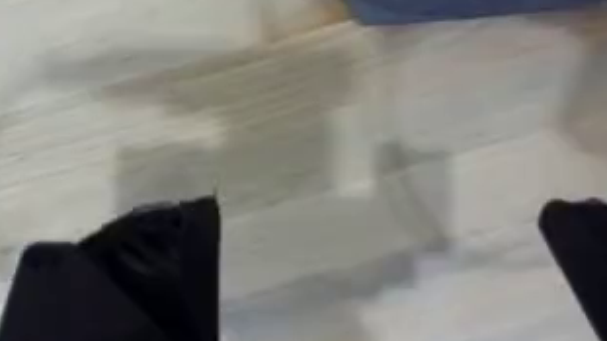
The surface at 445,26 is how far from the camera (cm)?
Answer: Around 42.0 centimeters
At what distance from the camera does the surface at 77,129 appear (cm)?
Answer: Around 39.1 centimeters
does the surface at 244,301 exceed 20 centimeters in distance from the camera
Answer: Yep
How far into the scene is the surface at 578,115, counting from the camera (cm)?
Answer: Around 43.5 centimeters
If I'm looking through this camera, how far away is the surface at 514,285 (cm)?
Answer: Around 43.6 centimeters
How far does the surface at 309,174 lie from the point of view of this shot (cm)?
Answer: Around 41.3 centimeters
